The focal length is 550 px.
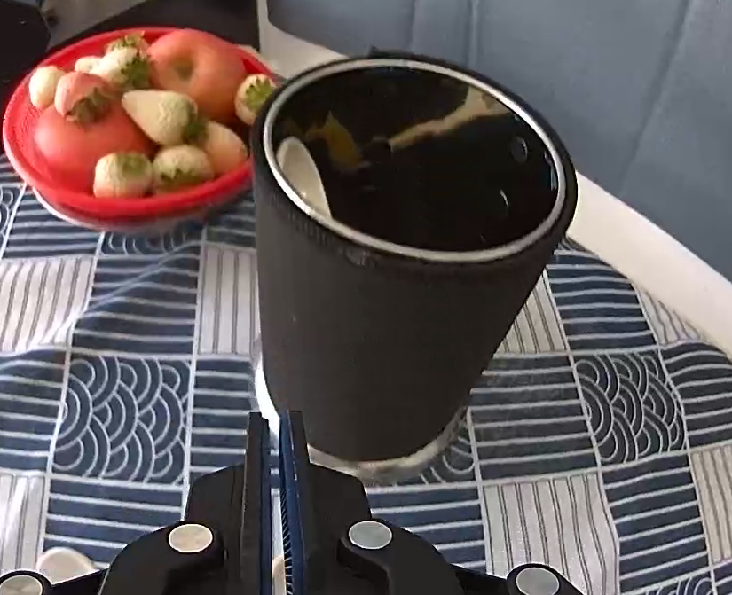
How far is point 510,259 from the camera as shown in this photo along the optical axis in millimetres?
143

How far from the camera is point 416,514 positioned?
0.831 ft

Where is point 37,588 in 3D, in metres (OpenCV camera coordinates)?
(-0.042, 0.040, 0.056)

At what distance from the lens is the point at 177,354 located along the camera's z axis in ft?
0.94

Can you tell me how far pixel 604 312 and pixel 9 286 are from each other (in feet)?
1.27

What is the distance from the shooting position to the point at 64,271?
0.30m

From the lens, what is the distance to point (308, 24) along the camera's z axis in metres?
0.48

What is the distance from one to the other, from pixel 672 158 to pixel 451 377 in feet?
0.91

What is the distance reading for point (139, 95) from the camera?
268mm

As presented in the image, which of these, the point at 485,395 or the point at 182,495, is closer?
the point at 182,495

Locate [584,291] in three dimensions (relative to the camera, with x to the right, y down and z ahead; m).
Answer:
(0.148, -0.004, 0.347)

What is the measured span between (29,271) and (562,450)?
339 millimetres

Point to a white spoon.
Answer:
(303, 170)

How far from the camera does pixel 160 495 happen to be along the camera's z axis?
240mm

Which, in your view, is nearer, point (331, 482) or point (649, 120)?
point (331, 482)

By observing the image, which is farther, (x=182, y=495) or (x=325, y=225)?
(x=182, y=495)

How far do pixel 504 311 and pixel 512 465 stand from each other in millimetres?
139

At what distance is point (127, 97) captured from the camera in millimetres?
268
